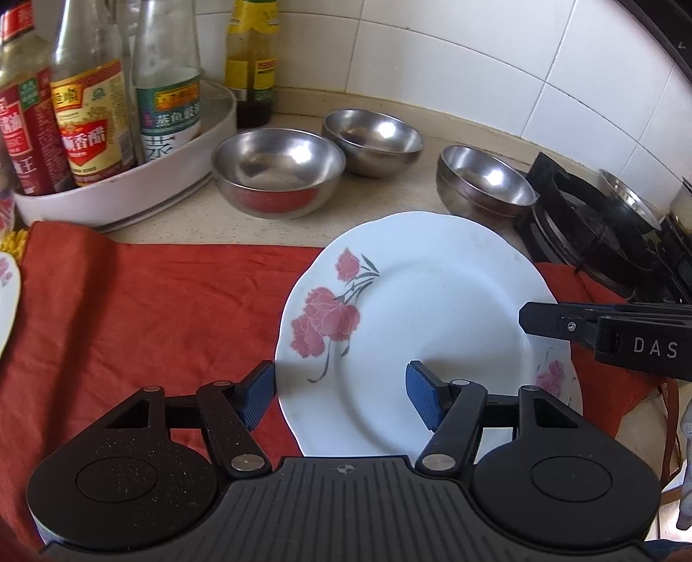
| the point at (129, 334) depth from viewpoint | 17.9 cm |
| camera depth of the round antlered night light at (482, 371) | not visible |
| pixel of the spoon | not in the image |
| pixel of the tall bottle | (251, 60) |
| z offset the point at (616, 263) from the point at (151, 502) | 22.2 cm |
